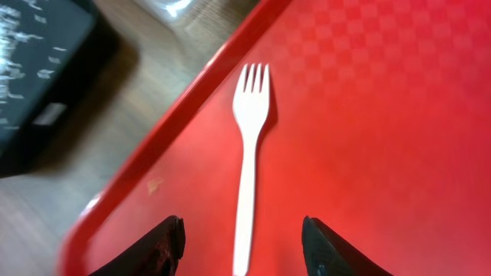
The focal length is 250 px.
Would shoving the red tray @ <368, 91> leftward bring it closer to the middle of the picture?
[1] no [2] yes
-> 2
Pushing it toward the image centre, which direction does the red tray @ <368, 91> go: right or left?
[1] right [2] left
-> 2
